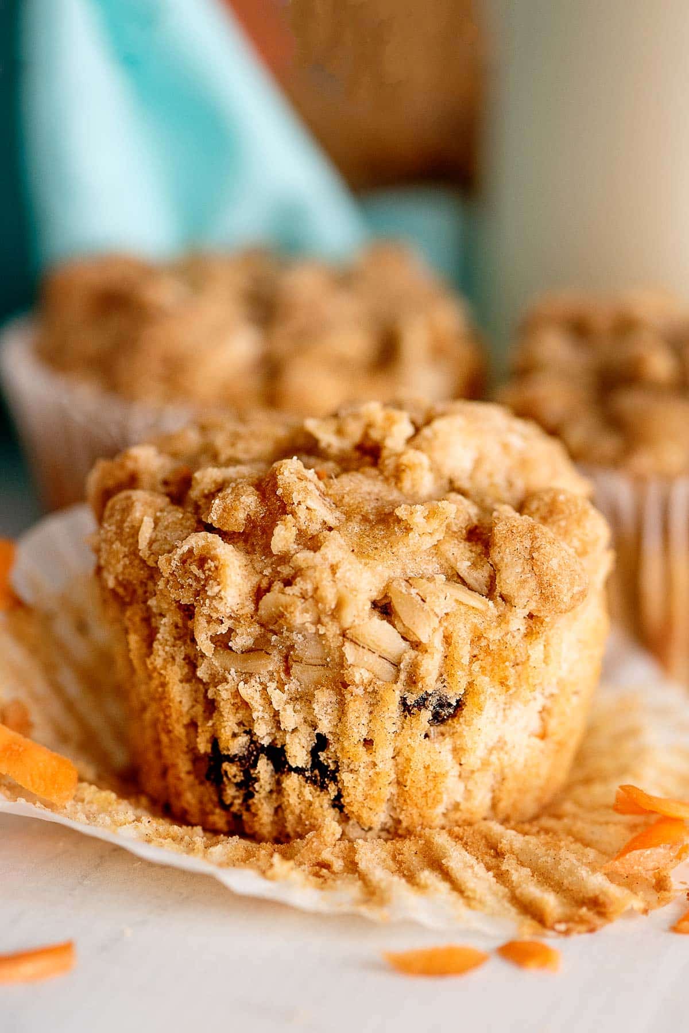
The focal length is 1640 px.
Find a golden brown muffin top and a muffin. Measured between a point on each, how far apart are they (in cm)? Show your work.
Golden brown muffin top: pixel (353, 526), depth: about 22.4 cm
Muffin: pixel (353, 617), depth: about 21.6 cm
Gap across the image: about 1.2 cm
Depth gap = 22.4 - 21.6 = 0.8 cm
Straight-line distance = sqrt(gap across the image^2 + depth gap^2) = sqrt(1.2^2 + 0.8^2) = 1.4 cm
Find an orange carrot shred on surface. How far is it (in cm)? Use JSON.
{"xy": [437, 960], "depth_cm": 20.6}
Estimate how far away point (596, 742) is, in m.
0.262
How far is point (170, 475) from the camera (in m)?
0.242
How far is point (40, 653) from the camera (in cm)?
26.3
